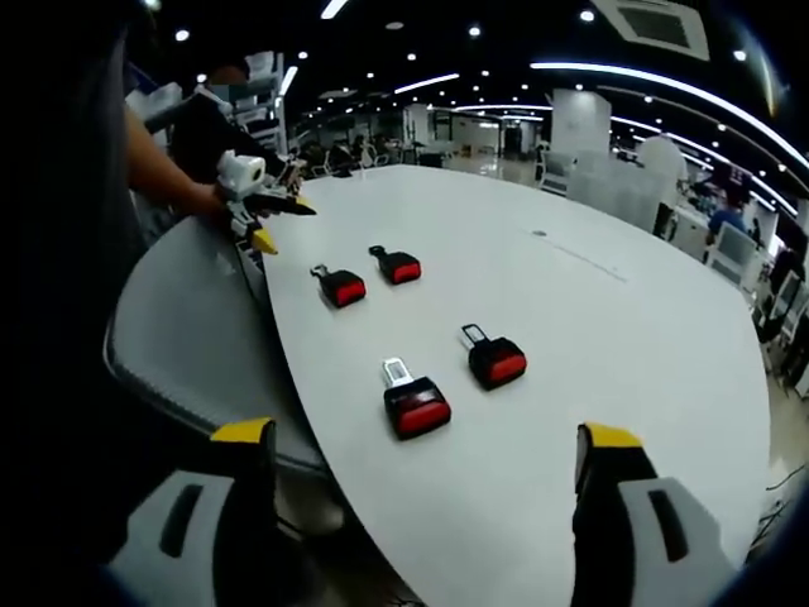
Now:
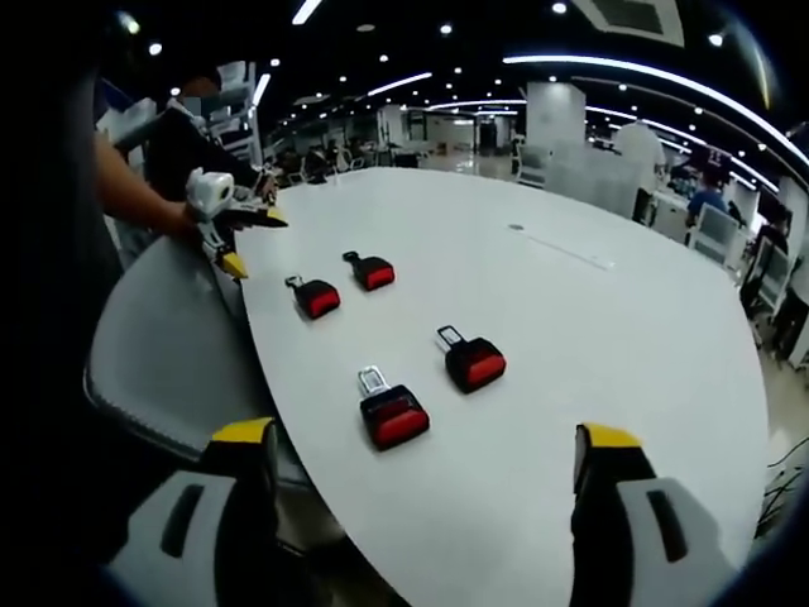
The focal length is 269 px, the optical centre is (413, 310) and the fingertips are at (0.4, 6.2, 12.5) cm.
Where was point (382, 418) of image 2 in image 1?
[405, 408]
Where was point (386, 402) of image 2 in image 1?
[409, 393]
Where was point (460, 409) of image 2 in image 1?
[481, 405]
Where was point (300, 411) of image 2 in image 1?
[323, 398]
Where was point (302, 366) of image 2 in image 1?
[326, 353]
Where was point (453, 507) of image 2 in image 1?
[469, 501]
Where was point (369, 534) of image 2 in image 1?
[384, 523]
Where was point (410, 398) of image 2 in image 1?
[433, 391]
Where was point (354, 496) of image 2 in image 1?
[371, 484]
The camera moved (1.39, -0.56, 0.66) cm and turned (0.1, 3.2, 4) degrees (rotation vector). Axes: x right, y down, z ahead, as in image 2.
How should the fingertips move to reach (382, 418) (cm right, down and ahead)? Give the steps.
Same point in image 1: (405, 408)
Lens distortion: too large to triangulate
Depth by eye ~ 20.6 cm
Right of the camera ~ -2.5 cm
Down from the camera ~ 8.8 cm
From the fingertips = (right, down, depth) - fingertips = (-2.5, 8.8, 20.6) - (0.4, 6.2, 12.5) = (-2.9, 2.6, 8.1) cm
Would the fingertips close on that exact spot? no
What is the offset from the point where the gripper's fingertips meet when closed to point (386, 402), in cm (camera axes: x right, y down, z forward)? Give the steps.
Same point in image 1: (409, 393)
Lens distortion: too large to triangulate
Depth by eye ~ 21.8 cm
Right of the camera ~ -2.3 cm
Down from the camera ~ 7.9 cm
From the fingertips = (right, down, depth) - fingertips = (-2.3, 7.9, 21.8) - (0.4, 6.2, 12.5) = (-2.7, 1.7, 9.3) cm
Would the fingertips close on that exact spot? no
